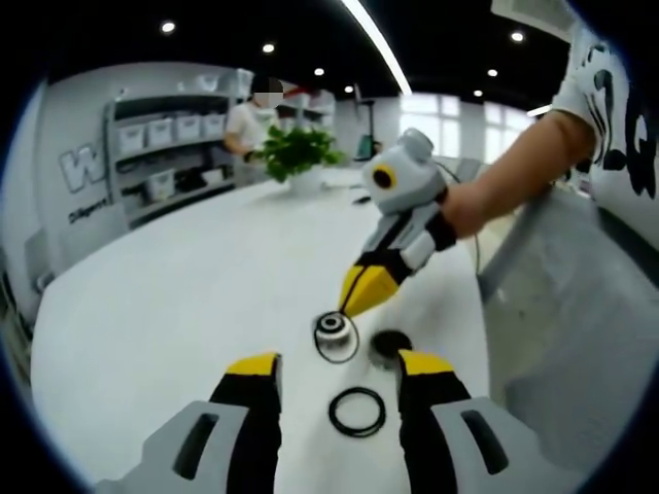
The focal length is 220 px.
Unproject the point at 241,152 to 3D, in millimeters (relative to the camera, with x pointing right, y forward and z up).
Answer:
(-653, 1318, 699)

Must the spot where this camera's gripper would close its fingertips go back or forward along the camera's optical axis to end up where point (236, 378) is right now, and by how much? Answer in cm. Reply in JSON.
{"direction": "back", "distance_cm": 3.9}

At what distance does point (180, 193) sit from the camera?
1.834m

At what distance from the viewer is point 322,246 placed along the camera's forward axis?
43.5cm

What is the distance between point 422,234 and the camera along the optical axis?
0.576 feet

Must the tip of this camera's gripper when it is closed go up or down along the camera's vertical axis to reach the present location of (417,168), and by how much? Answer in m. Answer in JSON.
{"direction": "up", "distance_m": 0.141}

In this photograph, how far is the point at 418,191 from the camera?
198 millimetres

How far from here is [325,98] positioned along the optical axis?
3889 mm

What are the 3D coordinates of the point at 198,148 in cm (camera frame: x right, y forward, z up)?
(-171.8, 213.0, 130.8)

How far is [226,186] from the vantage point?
8.356ft

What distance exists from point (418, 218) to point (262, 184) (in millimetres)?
1317

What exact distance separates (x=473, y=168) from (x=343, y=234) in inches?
30.19

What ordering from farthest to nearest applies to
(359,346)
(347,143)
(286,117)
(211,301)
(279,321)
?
(347,143)
(286,117)
(211,301)
(279,321)
(359,346)

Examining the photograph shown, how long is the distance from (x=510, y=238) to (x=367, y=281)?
27.2 cm

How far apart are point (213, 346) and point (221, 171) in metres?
2.785

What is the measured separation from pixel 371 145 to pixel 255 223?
181.4 centimetres

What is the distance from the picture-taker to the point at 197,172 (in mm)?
2042

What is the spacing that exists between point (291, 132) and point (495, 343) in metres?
0.912

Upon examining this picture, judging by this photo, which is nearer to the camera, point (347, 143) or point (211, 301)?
point (211, 301)

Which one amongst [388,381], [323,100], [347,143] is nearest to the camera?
[388,381]

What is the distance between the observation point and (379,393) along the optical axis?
0.529 feet

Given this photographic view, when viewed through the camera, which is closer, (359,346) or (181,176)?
(359,346)

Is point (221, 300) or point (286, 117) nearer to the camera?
point (221, 300)

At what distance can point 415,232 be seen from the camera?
0.601ft

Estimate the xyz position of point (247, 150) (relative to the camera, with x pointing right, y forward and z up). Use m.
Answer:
(-0.604, 1.312, 0.706)

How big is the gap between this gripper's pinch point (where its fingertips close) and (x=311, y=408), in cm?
8.4

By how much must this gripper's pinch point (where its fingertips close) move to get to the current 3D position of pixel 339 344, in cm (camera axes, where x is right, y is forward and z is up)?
(0.1, 9.6, -3.6)
